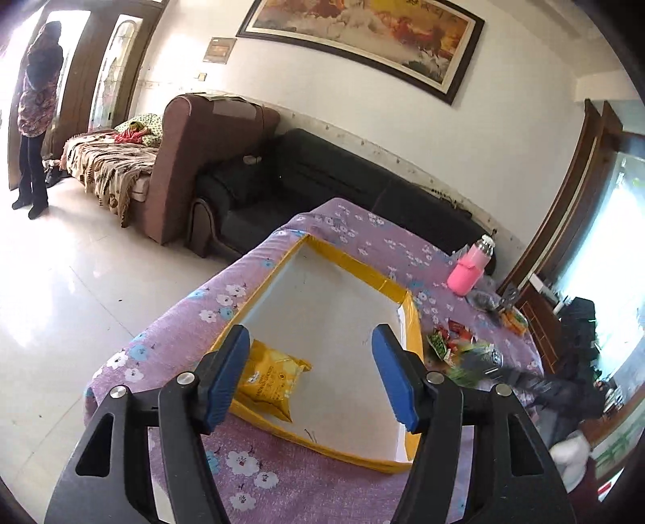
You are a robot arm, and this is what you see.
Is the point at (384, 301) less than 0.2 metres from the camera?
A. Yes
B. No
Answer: B
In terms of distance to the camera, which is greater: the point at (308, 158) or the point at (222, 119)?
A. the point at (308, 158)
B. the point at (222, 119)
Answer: A
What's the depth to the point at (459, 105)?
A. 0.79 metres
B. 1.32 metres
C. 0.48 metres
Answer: B
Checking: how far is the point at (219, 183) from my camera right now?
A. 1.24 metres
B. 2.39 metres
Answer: A
